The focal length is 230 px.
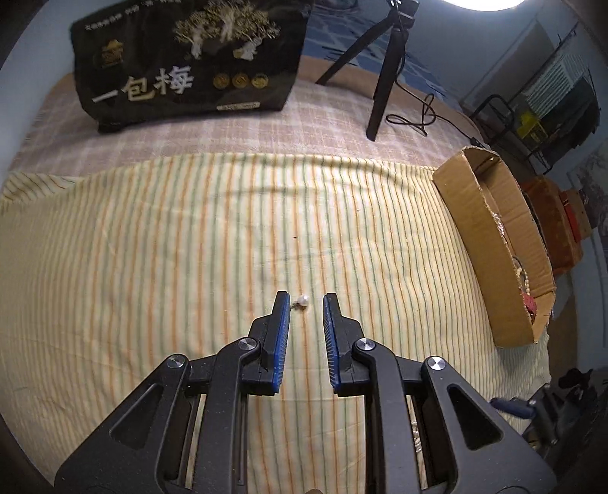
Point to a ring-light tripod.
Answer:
(384, 72)

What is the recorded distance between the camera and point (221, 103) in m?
0.20

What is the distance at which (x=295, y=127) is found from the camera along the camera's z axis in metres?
0.24

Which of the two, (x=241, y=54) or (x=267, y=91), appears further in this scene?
(x=267, y=91)

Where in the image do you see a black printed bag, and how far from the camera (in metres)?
(190,61), 0.152 metres

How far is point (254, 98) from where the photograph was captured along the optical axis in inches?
8.42

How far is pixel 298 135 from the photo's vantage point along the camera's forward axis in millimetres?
235

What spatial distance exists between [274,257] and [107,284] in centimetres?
13.6

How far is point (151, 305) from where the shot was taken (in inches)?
5.32

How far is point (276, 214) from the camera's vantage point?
19.0 centimetres

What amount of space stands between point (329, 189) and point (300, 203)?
33 millimetres

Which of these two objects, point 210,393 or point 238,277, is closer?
point 210,393

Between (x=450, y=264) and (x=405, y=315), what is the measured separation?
92 mm

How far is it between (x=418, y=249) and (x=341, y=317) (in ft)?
0.52

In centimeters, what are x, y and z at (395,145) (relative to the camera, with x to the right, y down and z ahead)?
(12.2, -12.7, 28.2)

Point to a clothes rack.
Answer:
(547, 106)

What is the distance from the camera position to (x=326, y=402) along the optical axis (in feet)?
0.47

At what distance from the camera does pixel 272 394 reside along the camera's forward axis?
0.214 feet

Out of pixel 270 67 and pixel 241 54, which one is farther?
pixel 270 67

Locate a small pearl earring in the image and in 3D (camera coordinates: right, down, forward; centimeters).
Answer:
(303,300), at (-0.1, 4.4, 16.5)

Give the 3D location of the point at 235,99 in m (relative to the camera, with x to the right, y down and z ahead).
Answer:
(-0.073, -0.147, 0.207)
